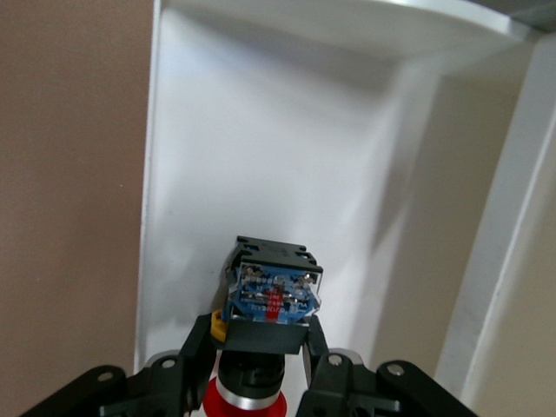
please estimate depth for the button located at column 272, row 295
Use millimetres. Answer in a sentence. The distance from the camera to the button located at column 272, row 295 is 131mm.
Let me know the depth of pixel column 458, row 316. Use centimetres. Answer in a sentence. From the lens, pixel column 458, row 316 is about 12.6cm away.
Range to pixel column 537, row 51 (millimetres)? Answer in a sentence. The distance from the camera to pixel column 537, row 51 is 102mm.
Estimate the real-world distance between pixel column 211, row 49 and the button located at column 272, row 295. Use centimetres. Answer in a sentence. Measured in 3D, the distance from pixel column 211, row 49 to the button located at column 272, row 295 is 9.7cm.
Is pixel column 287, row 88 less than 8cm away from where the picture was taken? No.
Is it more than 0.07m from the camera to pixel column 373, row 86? Yes.
